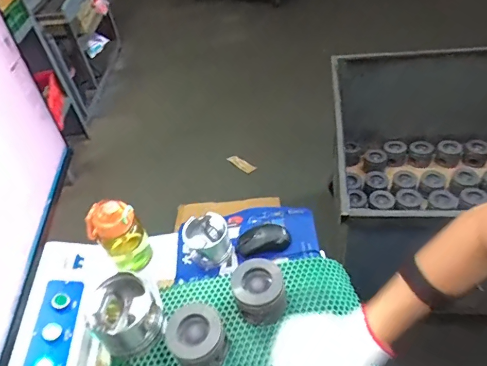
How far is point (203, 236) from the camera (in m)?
0.765
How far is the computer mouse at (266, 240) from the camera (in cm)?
82.0
